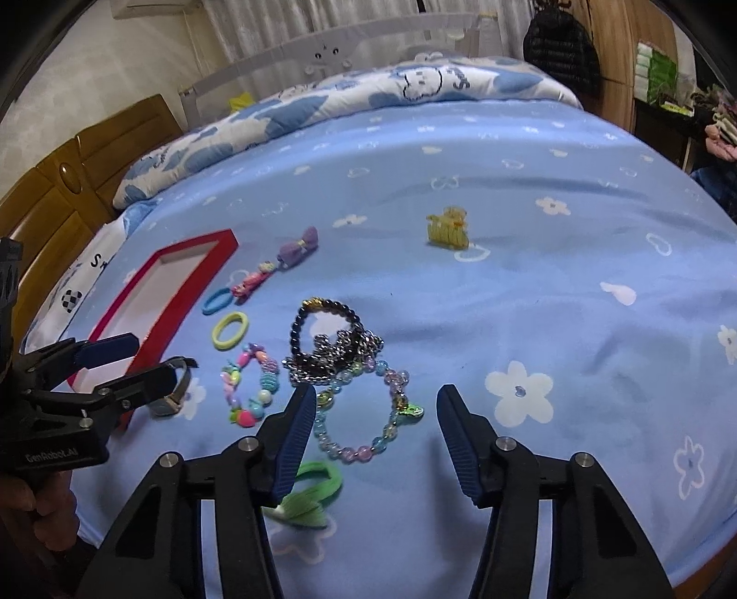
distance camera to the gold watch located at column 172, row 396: 184 mm
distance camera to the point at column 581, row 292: 179 mm
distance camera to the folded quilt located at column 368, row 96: 742 mm
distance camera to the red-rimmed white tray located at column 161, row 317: 235 mm
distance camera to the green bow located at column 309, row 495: 120 mm
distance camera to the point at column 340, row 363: 190 mm
